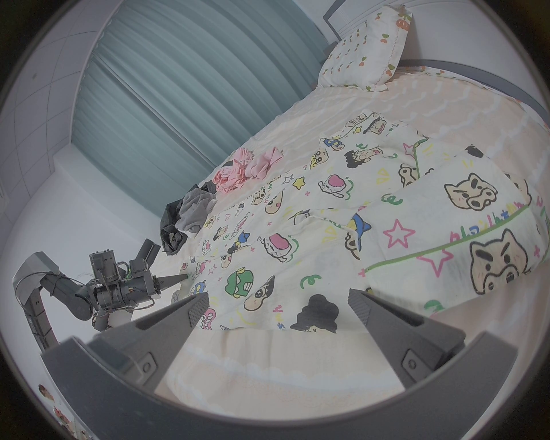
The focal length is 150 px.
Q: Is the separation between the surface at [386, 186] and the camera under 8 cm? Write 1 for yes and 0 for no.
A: 0
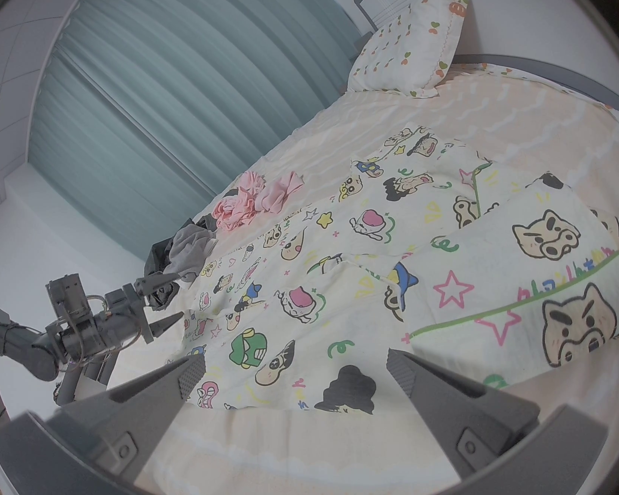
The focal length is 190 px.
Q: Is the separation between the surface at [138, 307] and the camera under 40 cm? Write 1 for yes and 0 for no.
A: 1
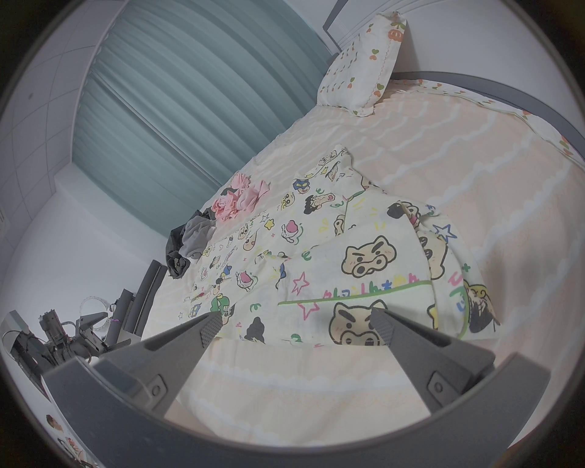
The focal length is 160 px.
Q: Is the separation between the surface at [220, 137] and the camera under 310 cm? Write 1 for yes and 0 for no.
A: 1
